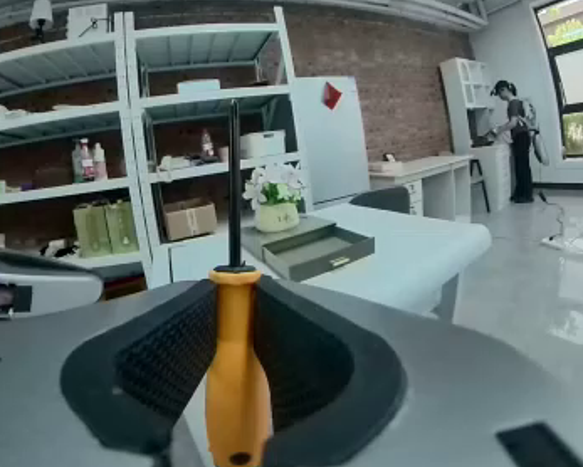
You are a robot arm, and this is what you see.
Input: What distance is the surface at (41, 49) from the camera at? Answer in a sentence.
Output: The estimated depth of the surface at (41, 49) from the camera is 70.2 centimeters.
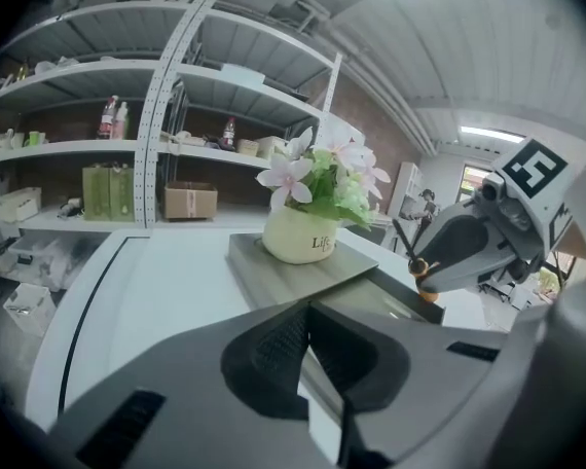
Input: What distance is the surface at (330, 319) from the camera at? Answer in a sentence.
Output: The estimated depth of the surface at (330, 319) from the camera is 8.4 centimeters.
